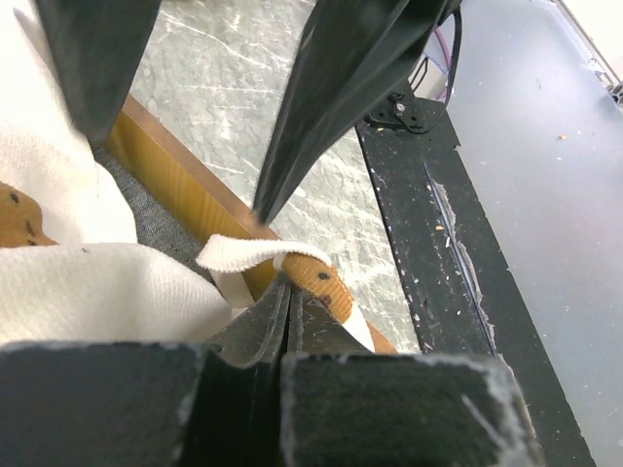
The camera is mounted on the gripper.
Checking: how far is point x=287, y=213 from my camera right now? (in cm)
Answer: Roughly 30.7 centimetres from the viewpoint.
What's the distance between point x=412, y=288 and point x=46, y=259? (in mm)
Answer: Somewhere around 275 millimetres.
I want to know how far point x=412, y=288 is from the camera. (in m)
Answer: Roughly 0.311 metres.
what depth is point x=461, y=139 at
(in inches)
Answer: Roughly 16.7 inches.
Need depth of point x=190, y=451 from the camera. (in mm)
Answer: Close to 35 millimetres.
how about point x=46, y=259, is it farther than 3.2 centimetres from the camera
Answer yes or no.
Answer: Yes.
